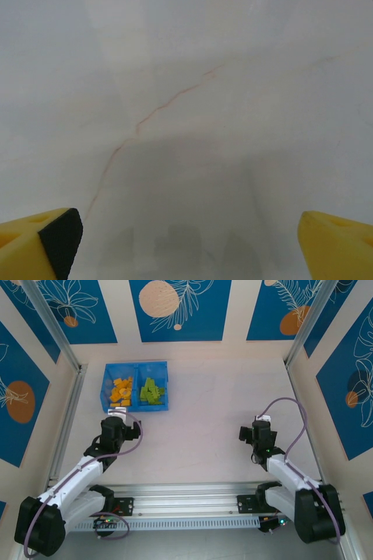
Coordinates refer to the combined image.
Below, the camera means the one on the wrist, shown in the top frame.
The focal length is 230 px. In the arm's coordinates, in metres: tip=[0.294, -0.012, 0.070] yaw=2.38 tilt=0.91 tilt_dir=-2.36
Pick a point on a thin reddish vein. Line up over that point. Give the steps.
Thin reddish vein: at (145, 119)
Spot straight below the gripper: (184, 231)
Gap right in the picture ≈ -0.031 m
Gap up in the picture ≈ 0.081 m
Picture right, in the arm's axes = (cos(yaw), sin(yaw)) = (cos(2.38), sin(2.38)) = (-0.724, 0.690)
Picture up, in the arm's axes = (-sin(yaw), cos(yaw)) = (-0.690, -0.724)
Move = gap right × picture right + gap up × picture up = -0.031 × (-0.724, 0.690) + 0.081 × (-0.690, -0.724) = (-0.033, -0.080) m
New position = tip + move = (0.294, -0.012) + (-0.033, -0.080) = (0.261, -0.092) m
Length of the move = √((-0.033)² + (-0.080)²) = 0.087 m
Lined up before the move (within 0.02 m)? 0.087 ≥ 0.02, so no
